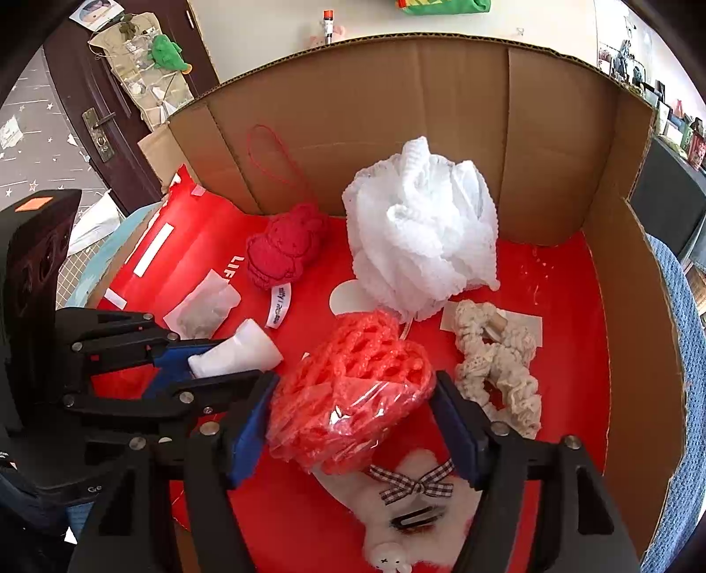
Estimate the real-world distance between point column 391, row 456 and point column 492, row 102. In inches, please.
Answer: The straight-line distance between point column 391, row 456 and point column 492, row 102 is 7.5 inches.
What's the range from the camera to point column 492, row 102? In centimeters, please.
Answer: In camera coordinates, point column 492, row 102 has a depth of 9.9 centimeters.
